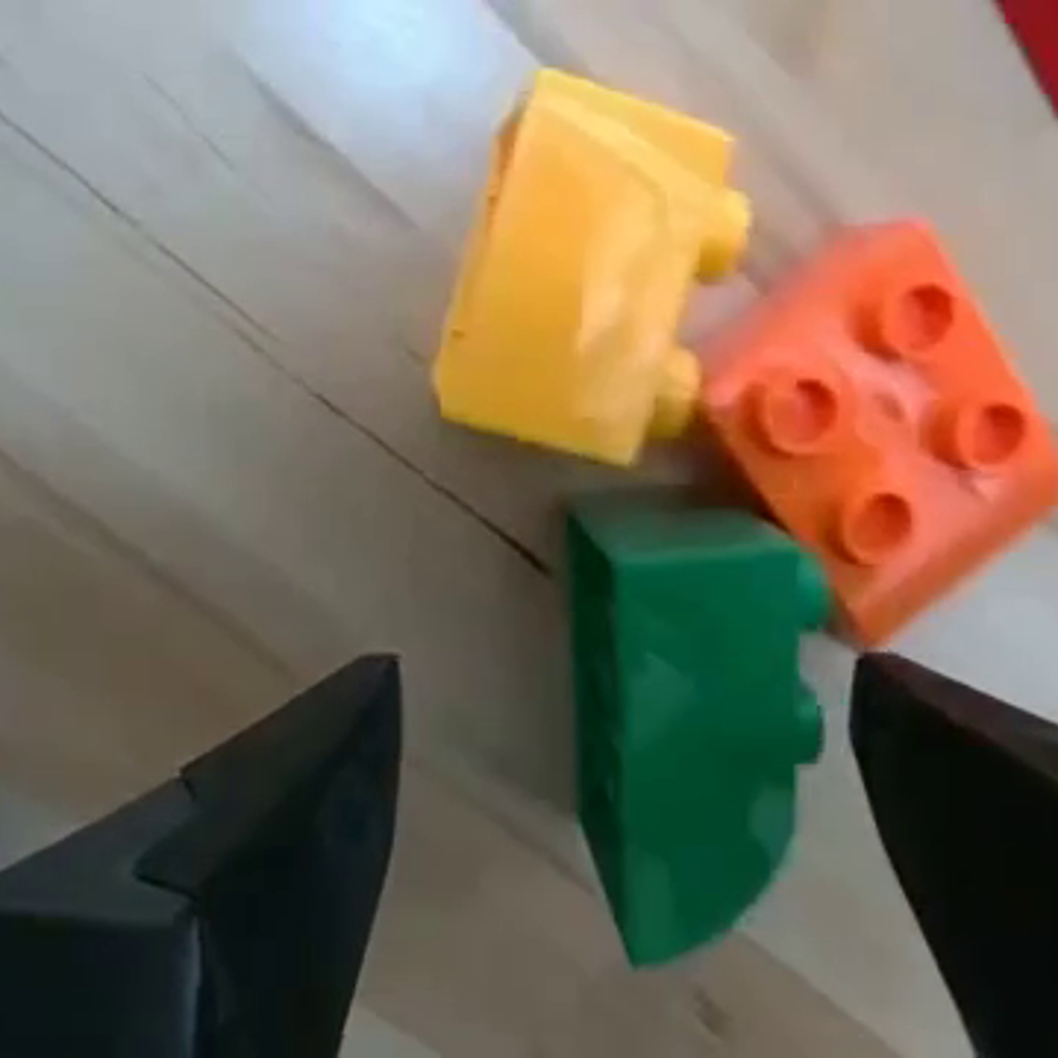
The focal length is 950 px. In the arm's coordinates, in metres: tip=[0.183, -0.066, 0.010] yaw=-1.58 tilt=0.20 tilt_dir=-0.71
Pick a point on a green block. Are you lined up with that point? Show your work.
Green block: pixel (689, 721)
Where the gripper would land: (645, 696)
Offset right in the image ≈ 0.002 m
Offset up in the image ≈ 0.001 m
Image right, in the arm's axes = (cos(yaw), sin(yaw)) = (cos(-1.58), sin(-1.58)) = (-0.009, -1.000)
Image up, in the arm's axes = (-sin(yaw), cos(yaw)) = (1.000, -0.009)
Move = offset right × image right + offset up × image up = 0.002 × (-0.009, -1.000) + 0.001 × (1.000, -0.009) = (0.001, -0.002) m
New position = tip + move = (0.183, -0.066) + (0.001, -0.002) = (0.184, -0.068) m
Distance to move = √(0.001² + (-0.002)²) = 0.002 m
Lined up (within 0.02 m)? 0.002 < 0.02, so yes
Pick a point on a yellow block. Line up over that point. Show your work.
Yellow block: pixel (580, 268)
Where the gripper would land: (645, 696)
Offset right in the image ≈ -0.010 m
Offset up in the image ≈ 0.046 m
Image right, in the arm's axes = (cos(yaw), sin(yaw)) = (cos(-1.58), sin(-1.58)) = (-0.009, -1.000)
Image up, in the arm's axes = (-sin(yaw), cos(yaw)) = (1.000, -0.009)
Move = offset right × image right + offset up × image up = -0.010 × (-0.009, -1.000) + 0.046 × (1.000, -0.009) = (0.046, 0.010) m
New position = tip + move = (0.183, -0.066) + (0.046, 0.010) = (0.229, -0.056) m
Distance to move = √(0.046² + 0.010²) = 0.047 m
Lined up to begin with (within 0.02 m)? 0.047 ≥ 0.02, so no
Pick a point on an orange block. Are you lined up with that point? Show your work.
Orange block: pixel (886, 415)
Where the gripper would land: (645, 696)
Offset right in the image ≈ 0.027 m
Offset up in the image ≈ 0.031 m
Image right, in the arm's axes = (cos(yaw), sin(yaw)) = (cos(-1.58), sin(-1.58)) = (-0.009, -1.000)
Image up, in the arm's axes = (-sin(yaw), cos(yaw)) = (1.000, -0.009)
Move = offset right × image right + offset up × image up = 0.027 × (-0.009, -1.000) + 0.031 × (1.000, -0.009) = (0.031, -0.027) m
New position = tip + move = (0.183, -0.066) + (0.031, -0.027) = (0.214, -0.093) m
Distance to move = √(0.031² + (-0.027)²) = 0.041 m
Lined up (within 0.02 m)? 0.041 ≥ 0.02, so no
